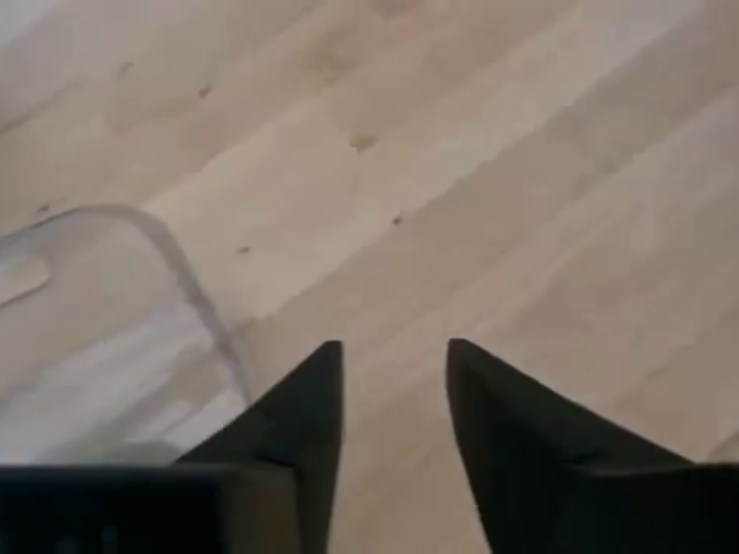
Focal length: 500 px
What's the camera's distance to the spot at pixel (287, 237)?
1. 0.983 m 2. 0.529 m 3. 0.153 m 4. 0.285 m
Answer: 4.
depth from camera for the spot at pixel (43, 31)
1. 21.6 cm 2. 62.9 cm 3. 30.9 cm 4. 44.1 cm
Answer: 3.
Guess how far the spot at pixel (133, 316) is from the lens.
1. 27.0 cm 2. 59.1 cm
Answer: 1.
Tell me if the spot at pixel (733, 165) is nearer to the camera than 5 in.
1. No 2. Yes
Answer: 1.
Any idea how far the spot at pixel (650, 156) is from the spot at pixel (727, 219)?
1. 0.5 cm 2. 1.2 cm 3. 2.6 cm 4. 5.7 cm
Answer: 4.
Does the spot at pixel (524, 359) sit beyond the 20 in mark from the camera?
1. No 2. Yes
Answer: 1.
